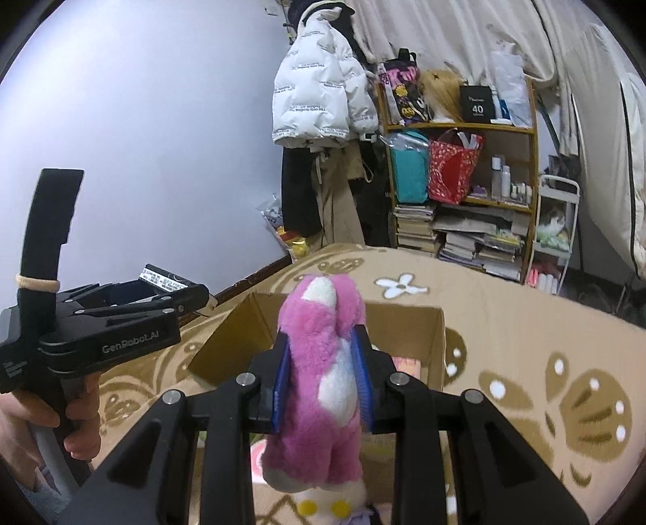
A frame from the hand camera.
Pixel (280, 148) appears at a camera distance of 128 centimetres.
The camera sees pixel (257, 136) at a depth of 118 centimetres.
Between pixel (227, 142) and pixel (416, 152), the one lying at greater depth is pixel (227, 142).
